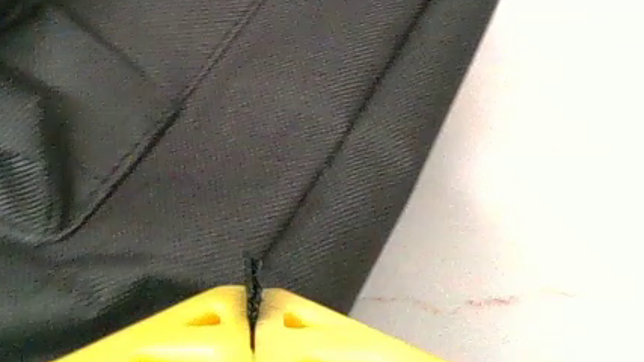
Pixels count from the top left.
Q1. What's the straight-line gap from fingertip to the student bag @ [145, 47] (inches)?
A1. 3.5 in

